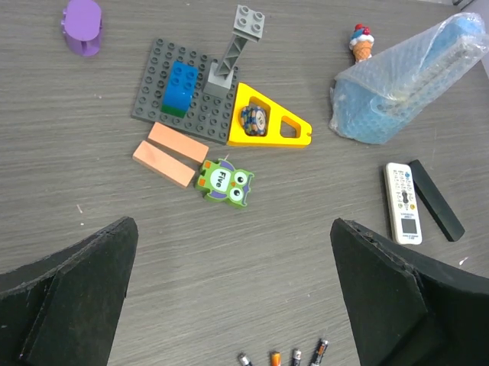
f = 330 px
**Tell me how much farther the gripper must advance to line up with the green owl eraser. Measure in cm. A rough figure will do.**
about 19cm

**Need to know: does aligning with the green owl eraser require a leftward move of the jaws?**
yes

**What direction, left or right, puts the gripper in line with the remote control?**
right

**Compute the distance along the gripper's forward axis from the finger tips to the remote control. Measure in cm. A rough figure will do.**
about 23cm

**Along the direction of approach, how far does the yellow triangle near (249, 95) lie ahead of the tips (cm)? A rough figure will do.**
about 32cm

